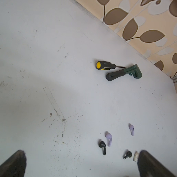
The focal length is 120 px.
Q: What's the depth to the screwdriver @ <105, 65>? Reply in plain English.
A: From where the picture was taken, the screwdriver @ <105, 65> is about 38.3 cm away.
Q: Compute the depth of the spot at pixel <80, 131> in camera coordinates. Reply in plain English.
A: The distance between the lens and the spot at pixel <80, 131> is 27.6 cm.
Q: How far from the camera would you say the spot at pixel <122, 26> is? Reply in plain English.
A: The spot at pixel <122, 26> appears at a camera distance of 57.6 cm.
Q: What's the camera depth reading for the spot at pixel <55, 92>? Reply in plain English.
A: The spot at pixel <55, 92> appears at a camera distance of 27.1 cm.
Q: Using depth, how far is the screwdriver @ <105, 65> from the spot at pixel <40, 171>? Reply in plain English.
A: The segment joining the screwdriver @ <105, 65> and the spot at pixel <40, 171> has a length of 31.2 cm.
